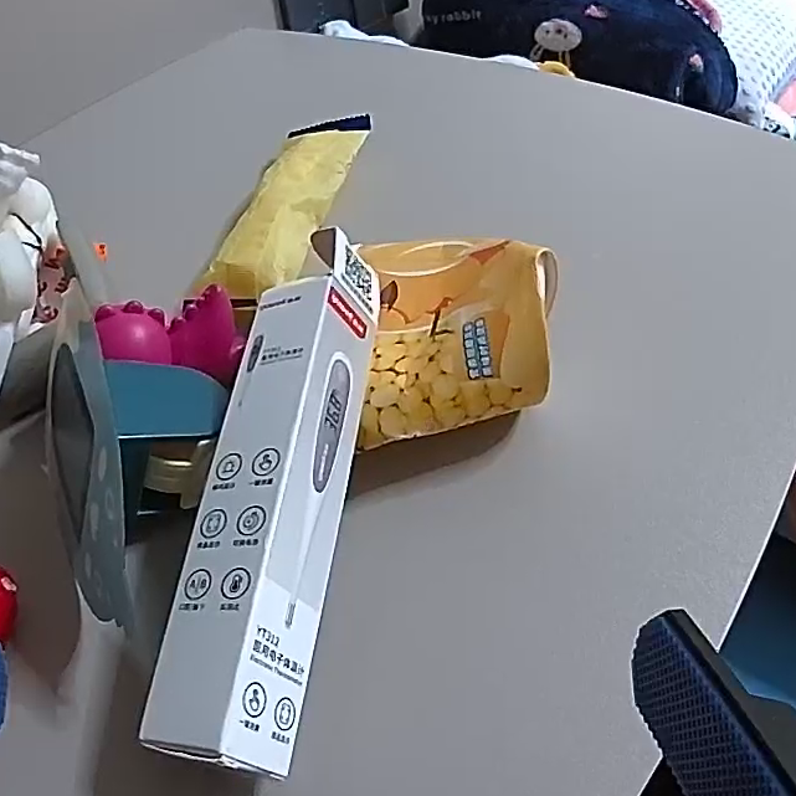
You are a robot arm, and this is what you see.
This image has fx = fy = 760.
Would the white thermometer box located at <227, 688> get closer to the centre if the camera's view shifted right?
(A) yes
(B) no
B
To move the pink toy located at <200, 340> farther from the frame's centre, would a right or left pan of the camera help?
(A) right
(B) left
A
